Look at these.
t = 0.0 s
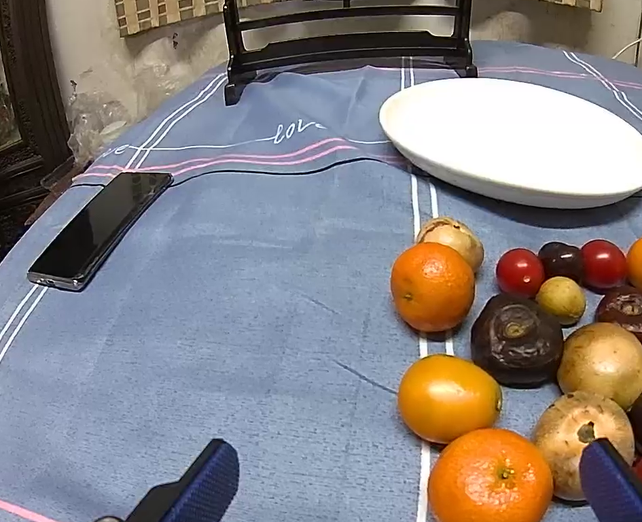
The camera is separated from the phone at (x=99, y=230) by 33 cm.
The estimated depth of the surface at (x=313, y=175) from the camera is 35 cm.
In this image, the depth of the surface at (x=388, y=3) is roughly 105 cm.
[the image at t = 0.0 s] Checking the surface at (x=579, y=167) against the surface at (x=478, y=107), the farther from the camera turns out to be the surface at (x=478, y=107).
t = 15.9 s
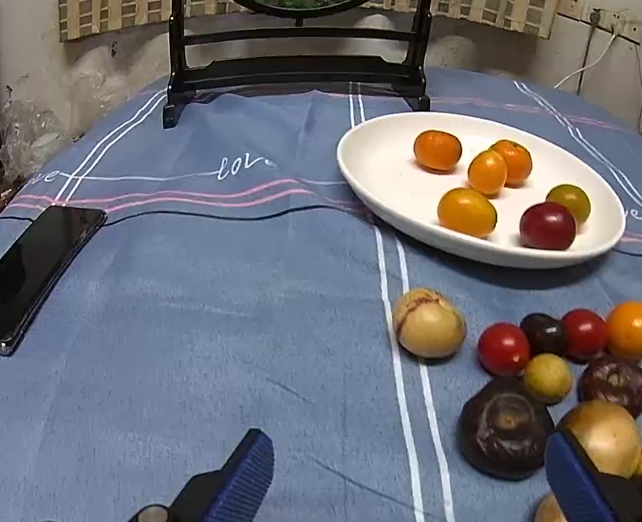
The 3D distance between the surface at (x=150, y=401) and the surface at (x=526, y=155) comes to 36 cm.
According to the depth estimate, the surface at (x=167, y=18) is 103 cm from the camera.
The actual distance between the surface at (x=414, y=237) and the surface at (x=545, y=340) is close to 11 cm.
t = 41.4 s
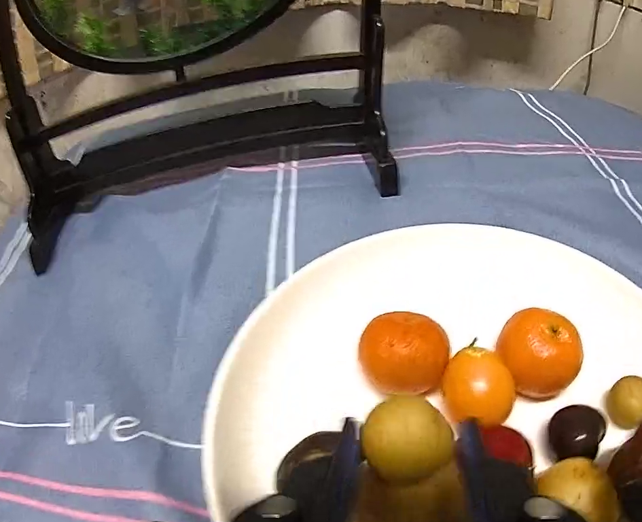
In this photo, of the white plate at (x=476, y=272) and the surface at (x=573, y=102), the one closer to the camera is the white plate at (x=476, y=272).
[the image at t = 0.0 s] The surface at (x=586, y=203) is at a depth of 25 cm.
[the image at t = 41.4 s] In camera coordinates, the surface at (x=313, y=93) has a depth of 54 cm.
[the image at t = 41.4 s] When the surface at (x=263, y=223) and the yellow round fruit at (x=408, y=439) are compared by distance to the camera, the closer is the yellow round fruit at (x=408, y=439).
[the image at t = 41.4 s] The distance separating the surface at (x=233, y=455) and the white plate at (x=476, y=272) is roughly 17 cm.
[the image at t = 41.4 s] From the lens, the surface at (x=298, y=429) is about 19 cm away.
